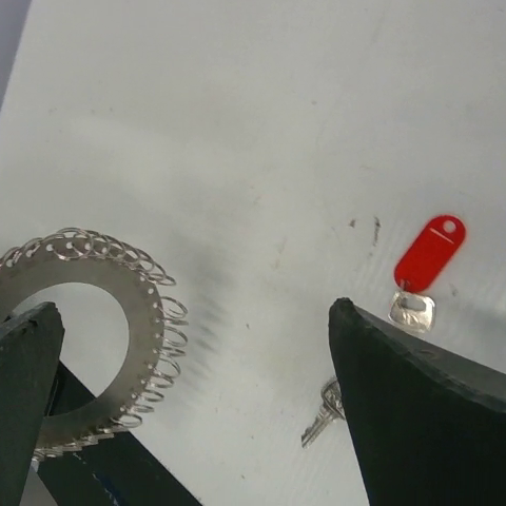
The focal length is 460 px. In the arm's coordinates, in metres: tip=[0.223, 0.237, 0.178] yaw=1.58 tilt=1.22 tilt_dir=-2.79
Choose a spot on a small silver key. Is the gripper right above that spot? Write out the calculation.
Small silver key: pixel (316, 429)
Where the gripper would land: (387, 328)
Offset right in the picture ≈ -0.051 m
Offset up in the picture ≈ -0.063 m
Picture right, in the arm's axes = (cos(yaw), sin(yaw)) = (cos(1.58), sin(1.58)) = (-0.009, 1.000)
Picture up, in the arm's axes = (-sin(yaw), cos(yaw)) = (-1.000, -0.009)
Move = offset right · picture right + offset up · picture up = -0.051 · (-0.009, 1.000) + (-0.063) · (-1.000, -0.009) = (0.063, -0.050) m
New position = tip + move = (0.223, 0.237) + (0.063, -0.050) = (0.286, 0.187) m
Distance to move = √(0.063² + (-0.050)²) = 0.080 m
Lined up (within 0.02 m)? 0.080 ≥ 0.02, so no
